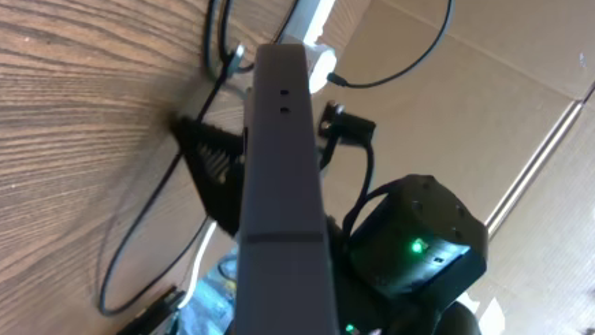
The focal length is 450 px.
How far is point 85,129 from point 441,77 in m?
0.782

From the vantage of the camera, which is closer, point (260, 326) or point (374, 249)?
point (260, 326)

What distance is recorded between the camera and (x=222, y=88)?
39.5 cm

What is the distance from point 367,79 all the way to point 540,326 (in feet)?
2.059

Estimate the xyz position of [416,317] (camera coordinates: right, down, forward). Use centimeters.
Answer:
(7.6, 9.6, 28.3)

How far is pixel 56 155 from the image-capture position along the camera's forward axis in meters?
0.229

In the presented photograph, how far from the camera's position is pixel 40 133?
209 millimetres

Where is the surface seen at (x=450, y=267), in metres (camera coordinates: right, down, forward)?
(0.091, 0.060, 0.265)

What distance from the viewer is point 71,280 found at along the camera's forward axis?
31.8 cm

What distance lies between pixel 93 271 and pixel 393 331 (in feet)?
0.770

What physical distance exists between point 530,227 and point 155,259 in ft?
2.476

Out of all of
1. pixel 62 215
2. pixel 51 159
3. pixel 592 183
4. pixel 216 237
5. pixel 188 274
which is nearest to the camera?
pixel 51 159

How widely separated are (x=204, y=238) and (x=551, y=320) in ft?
2.481

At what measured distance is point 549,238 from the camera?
89.8cm

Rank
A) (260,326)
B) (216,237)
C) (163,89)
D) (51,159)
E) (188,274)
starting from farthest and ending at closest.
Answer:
1. (216,237)
2. (188,274)
3. (163,89)
4. (51,159)
5. (260,326)

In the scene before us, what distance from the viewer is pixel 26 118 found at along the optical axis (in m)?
0.197

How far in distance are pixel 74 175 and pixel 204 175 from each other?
0.292ft

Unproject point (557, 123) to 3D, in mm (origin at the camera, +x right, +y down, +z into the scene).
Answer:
(495, -83, 865)

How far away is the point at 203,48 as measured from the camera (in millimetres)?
323

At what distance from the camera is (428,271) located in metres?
0.264

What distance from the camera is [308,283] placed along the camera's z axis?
0.070 meters

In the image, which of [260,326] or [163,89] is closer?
[260,326]

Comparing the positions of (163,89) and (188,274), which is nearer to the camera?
(163,89)
